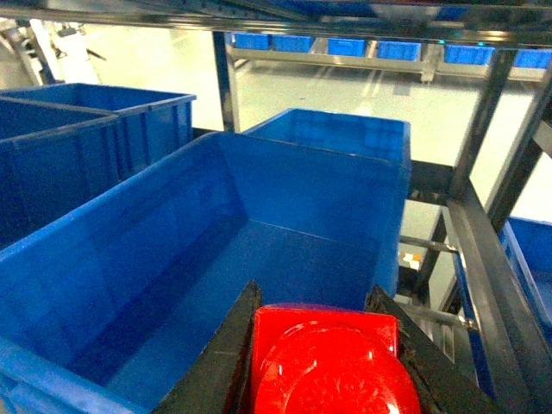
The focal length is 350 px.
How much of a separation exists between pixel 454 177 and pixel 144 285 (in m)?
0.769

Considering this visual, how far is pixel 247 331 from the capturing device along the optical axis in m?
0.073

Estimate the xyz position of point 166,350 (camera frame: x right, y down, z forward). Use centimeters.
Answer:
(-13.3, 15.7, 40.3)

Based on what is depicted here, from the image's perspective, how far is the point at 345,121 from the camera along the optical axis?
93.4 centimetres

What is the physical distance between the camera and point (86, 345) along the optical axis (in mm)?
395

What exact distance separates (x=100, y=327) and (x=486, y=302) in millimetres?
550

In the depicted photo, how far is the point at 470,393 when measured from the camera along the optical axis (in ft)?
0.207

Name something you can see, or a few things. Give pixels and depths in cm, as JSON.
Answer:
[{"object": "blue box", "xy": [154, 285], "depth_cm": 48.9}, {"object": "red block", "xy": [331, 366], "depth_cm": 6.3}]

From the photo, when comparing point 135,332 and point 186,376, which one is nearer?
point 186,376

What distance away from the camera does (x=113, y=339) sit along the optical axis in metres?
0.408

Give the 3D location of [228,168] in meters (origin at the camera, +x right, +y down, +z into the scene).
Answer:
(-0.091, -0.082, 0.600)

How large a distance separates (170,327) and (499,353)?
0.429m

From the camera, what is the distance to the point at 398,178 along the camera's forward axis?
461mm

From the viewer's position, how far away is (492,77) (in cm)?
74.4

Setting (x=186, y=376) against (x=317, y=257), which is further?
(x=317, y=257)

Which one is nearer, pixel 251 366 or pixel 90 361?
pixel 251 366

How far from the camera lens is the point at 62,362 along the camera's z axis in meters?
0.367

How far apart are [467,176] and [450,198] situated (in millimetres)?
68
